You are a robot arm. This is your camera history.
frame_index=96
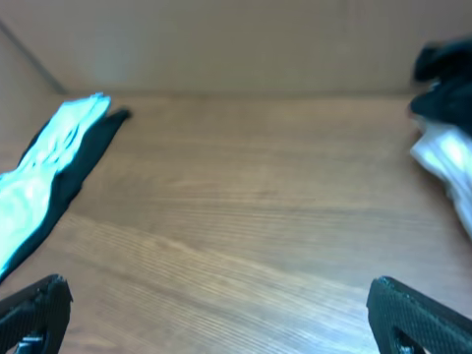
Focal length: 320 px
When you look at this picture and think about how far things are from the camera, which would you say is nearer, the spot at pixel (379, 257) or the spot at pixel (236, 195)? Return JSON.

{"value": "spot at pixel (379, 257)"}

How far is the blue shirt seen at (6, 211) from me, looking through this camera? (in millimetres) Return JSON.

{"value_mm": 618}

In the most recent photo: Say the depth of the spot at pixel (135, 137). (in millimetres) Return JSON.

{"value_mm": 714}

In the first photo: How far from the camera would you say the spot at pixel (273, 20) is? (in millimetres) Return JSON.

{"value_mm": 540}

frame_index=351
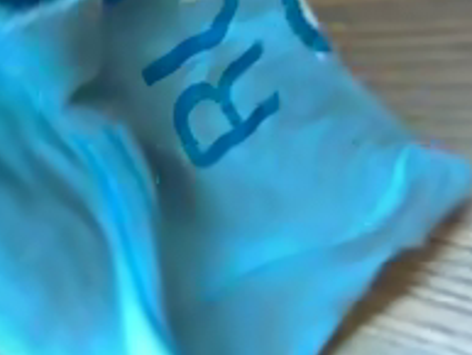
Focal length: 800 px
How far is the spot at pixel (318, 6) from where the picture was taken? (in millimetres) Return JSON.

{"value_mm": 422}

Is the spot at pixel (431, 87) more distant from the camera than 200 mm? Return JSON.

{"value": true}

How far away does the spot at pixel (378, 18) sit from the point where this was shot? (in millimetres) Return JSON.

{"value_mm": 412}

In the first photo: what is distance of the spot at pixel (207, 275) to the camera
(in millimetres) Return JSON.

{"value_mm": 451}

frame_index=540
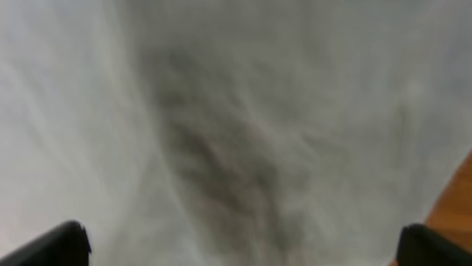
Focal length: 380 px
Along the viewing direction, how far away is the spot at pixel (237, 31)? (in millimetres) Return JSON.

{"value_mm": 127}

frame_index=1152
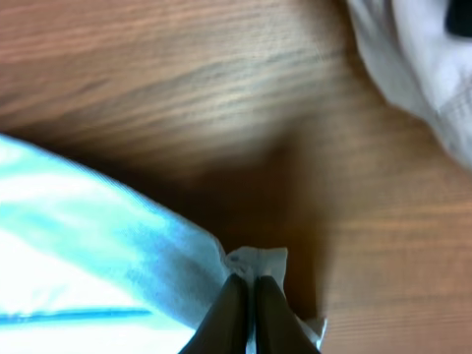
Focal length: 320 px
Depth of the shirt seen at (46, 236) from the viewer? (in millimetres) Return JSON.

{"value_mm": 271}

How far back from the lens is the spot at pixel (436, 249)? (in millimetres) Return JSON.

{"value_mm": 228}

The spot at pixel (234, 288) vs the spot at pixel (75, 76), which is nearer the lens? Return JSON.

{"value": "spot at pixel (234, 288)"}

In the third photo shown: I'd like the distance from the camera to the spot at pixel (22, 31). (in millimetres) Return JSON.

{"value_mm": 145}

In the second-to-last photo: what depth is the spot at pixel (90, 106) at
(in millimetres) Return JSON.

{"value_mm": 157}

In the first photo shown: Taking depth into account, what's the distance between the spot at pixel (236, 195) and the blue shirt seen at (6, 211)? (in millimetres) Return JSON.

{"value_mm": 476}

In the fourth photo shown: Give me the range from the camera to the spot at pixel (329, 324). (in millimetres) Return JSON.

{"value_mm": 255}

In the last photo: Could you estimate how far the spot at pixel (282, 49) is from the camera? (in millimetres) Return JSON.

{"value_mm": 207}

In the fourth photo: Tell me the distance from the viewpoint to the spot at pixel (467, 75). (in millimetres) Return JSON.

{"value_mm": 107}

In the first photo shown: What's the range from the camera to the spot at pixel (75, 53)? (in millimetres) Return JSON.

{"value_mm": 792}

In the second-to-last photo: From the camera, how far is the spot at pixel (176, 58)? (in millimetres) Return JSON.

{"value_mm": 137}

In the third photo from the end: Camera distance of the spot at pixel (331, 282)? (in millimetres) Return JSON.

{"value_mm": 350}

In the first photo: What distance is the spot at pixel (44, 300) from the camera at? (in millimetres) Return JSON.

{"value_mm": 79}

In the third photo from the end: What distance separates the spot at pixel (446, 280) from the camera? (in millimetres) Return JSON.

{"value_mm": 369}

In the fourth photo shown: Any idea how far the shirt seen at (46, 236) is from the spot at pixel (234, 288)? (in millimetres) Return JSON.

{"value_mm": 247}

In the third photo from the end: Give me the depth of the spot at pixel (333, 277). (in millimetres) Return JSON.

{"value_mm": 350}

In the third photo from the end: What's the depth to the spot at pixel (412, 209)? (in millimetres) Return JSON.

{"value_mm": 353}

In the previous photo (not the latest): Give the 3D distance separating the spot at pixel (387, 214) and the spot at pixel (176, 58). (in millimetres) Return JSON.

{"value_mm": 106}

